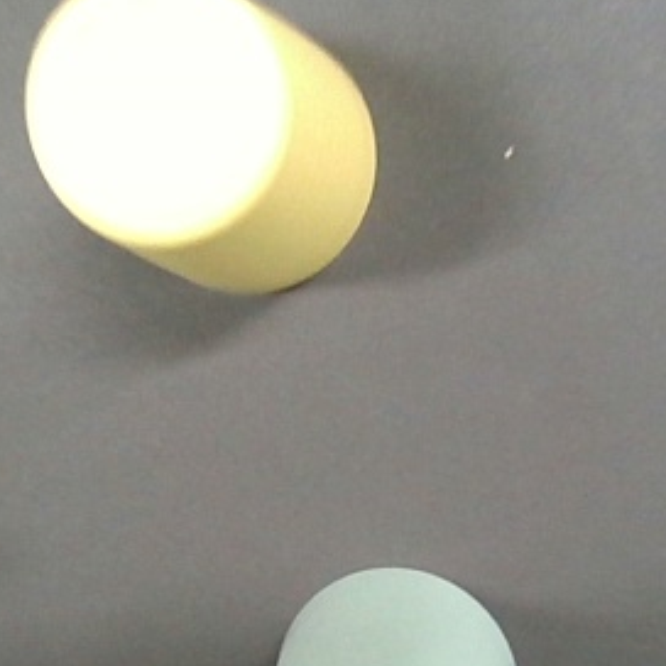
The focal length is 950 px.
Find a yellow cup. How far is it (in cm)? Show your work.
Position in the image: (202, 135)
Edge pixels: (124, 246), (273, 16)
Size in the image = sqrt((273 - 124)^2 + (246 - 16)^2) = 274 px
Actual size: about 5.6 cm
Distance = focal length * actual size / size in the image = 950 * 5.6 / 274 = 19.4 cm
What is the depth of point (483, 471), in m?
0.28
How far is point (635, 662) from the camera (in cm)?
28.5
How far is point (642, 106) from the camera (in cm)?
25.9
